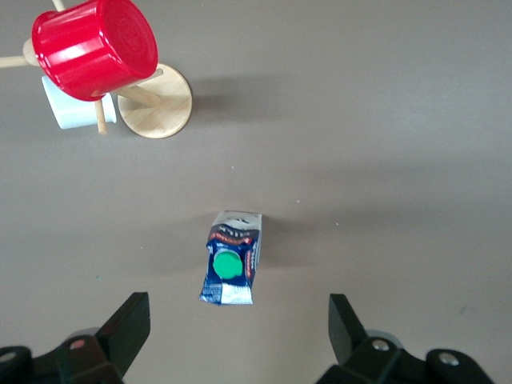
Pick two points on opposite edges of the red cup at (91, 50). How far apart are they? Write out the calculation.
Actual size ≈ 9.4 cm
Edges: (40, 65), (152, 33)
Size in the image = √((152 − 40)² + (65 − 33)²) = 116 px
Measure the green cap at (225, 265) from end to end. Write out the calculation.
Actual size ≈ 3.5 cm
Edges: (214, 269), (241, 260)
Size in the image = √((241 − 214)² + (269 − 260)²) = 28 px
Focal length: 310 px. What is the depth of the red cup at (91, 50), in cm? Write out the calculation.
Depth = focal length × actual size / size in the image = 310 × 9.4 / 116 = 25.1 cm
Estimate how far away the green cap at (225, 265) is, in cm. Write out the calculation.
Depth = focal length × actual size / size in the image = 310 × 3.5 / 28 = 38.8 cm
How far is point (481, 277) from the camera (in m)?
0.580
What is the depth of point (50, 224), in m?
0.574
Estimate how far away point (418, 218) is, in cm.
56.3
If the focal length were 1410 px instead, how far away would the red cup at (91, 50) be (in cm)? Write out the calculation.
Depth = focal length × actual size / size in the image = 1410 × 9.4 / 116 = 114.3 cm
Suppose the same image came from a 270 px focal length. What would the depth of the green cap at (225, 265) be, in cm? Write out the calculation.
Depth = focal length × actual size / size in the image = 270 × 3.5 / 28 = 33.8 cm
